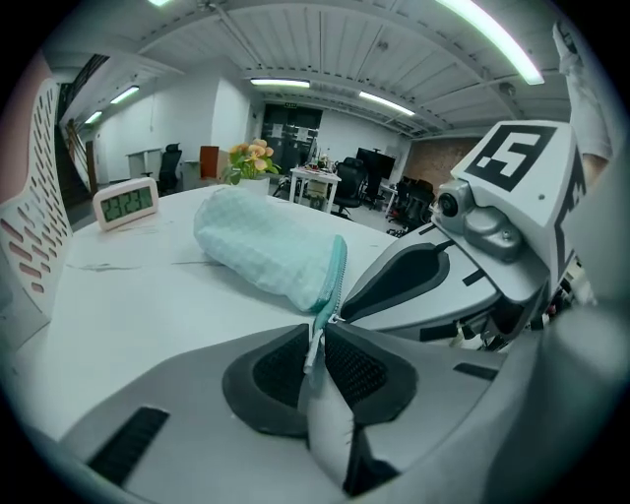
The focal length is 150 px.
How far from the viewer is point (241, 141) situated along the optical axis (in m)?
2.951

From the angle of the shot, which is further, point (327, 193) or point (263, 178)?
point (327, 193)

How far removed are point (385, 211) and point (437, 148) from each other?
222.2 centimetres

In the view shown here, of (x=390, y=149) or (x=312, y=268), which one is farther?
(x=390, y=149)

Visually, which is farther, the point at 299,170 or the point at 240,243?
the point at 299,170

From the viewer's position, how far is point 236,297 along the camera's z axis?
0.125m

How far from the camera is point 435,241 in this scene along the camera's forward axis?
0.099 m

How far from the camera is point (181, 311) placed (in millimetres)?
97

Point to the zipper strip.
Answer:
(315,345)

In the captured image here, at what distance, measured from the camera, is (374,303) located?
11.3cm

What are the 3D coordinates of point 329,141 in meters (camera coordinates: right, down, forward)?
(0.384, -3.177, 3.697)

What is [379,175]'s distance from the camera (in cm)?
384.6

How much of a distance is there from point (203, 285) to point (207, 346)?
0.063m

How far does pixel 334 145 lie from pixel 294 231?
185.19 inches

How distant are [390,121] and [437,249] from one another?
505.1 centimetres

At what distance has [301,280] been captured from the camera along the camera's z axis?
0.133 metres

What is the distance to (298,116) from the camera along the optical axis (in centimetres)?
340.2

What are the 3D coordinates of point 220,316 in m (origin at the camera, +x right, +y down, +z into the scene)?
(-0.079, 0.054, 0.106)
